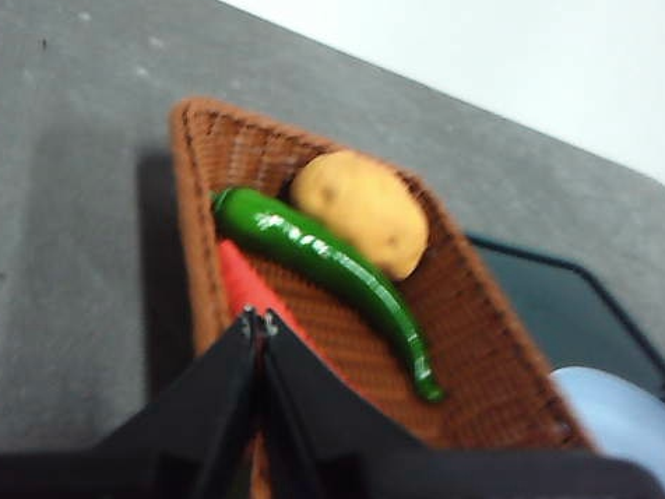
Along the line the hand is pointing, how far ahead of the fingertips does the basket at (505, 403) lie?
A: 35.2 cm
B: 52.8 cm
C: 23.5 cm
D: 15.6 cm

D

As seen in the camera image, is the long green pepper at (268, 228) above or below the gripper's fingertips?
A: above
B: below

A

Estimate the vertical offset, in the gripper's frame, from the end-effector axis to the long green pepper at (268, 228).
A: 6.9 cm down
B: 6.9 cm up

A

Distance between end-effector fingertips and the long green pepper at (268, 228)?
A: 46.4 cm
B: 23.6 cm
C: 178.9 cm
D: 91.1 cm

B

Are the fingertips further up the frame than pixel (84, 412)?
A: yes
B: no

A

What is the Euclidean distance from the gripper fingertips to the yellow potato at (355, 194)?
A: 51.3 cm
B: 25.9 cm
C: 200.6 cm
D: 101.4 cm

B

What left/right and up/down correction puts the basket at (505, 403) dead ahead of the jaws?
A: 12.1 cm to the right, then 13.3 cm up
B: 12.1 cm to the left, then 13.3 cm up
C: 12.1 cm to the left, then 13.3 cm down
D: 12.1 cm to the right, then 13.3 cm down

D

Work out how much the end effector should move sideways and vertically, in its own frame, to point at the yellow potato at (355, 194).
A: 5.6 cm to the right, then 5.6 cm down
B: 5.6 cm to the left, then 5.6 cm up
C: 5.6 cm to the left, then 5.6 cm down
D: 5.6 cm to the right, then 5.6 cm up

A

